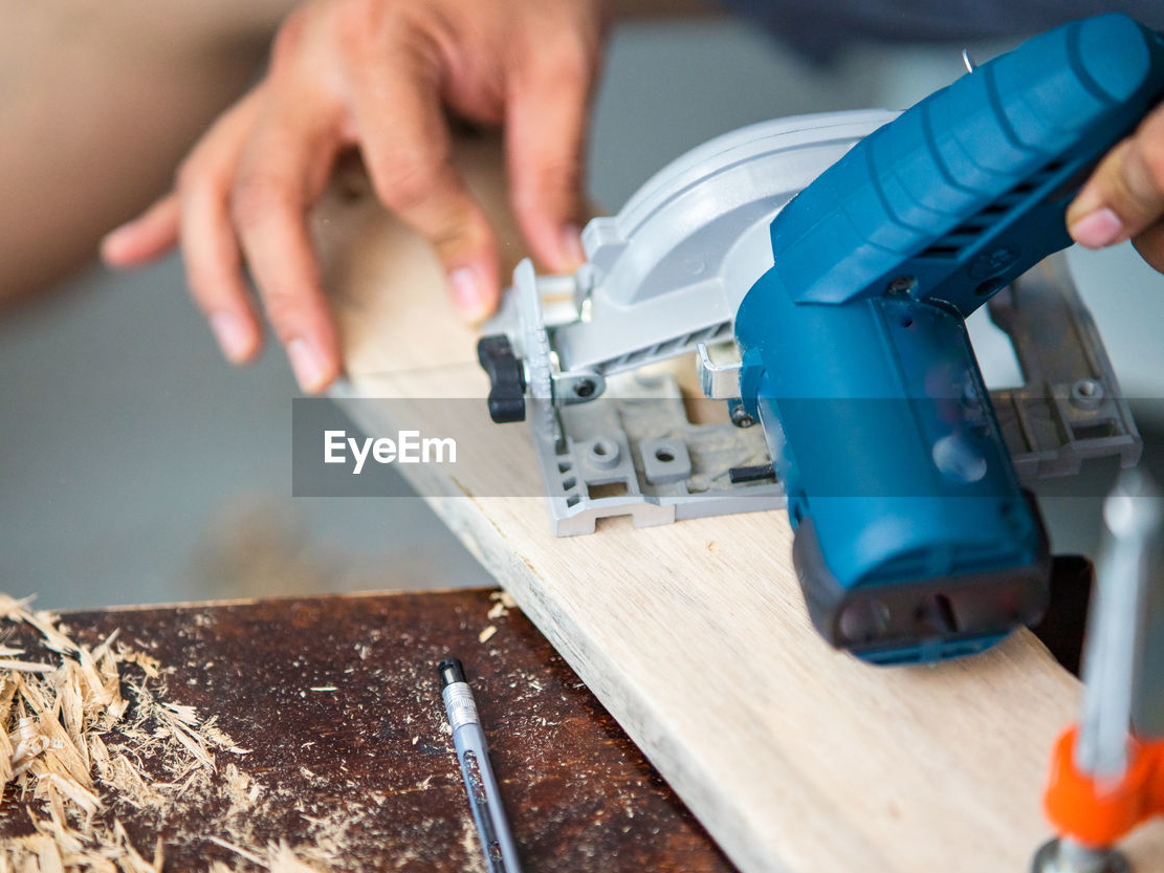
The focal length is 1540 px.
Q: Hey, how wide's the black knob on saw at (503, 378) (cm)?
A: 1.3 centimetres
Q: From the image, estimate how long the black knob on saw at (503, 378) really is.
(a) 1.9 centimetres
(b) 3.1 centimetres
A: b
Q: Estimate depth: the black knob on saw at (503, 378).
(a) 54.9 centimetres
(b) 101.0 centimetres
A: a
